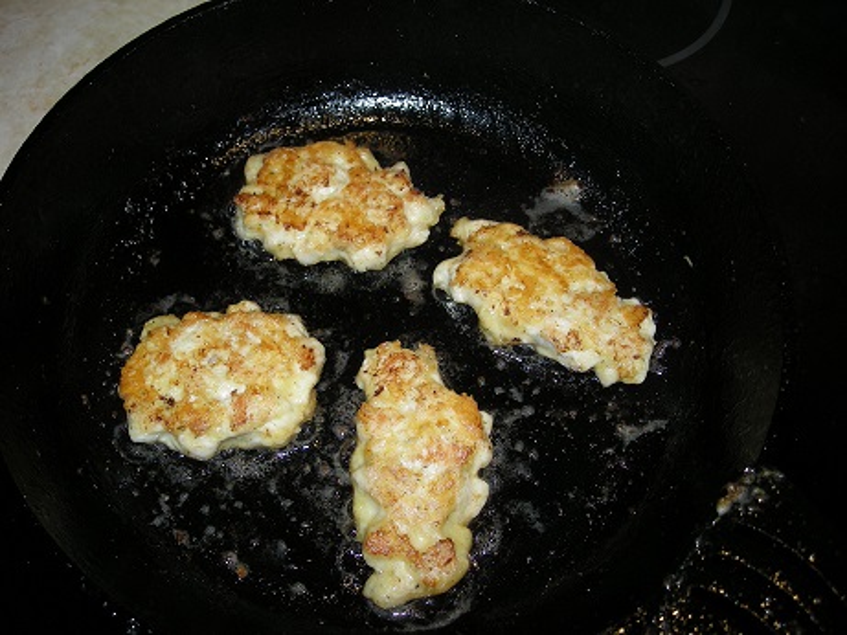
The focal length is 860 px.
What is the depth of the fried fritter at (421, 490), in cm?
30.2
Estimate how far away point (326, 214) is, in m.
0.362
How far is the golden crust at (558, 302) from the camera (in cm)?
34.3
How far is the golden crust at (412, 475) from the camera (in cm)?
30.2
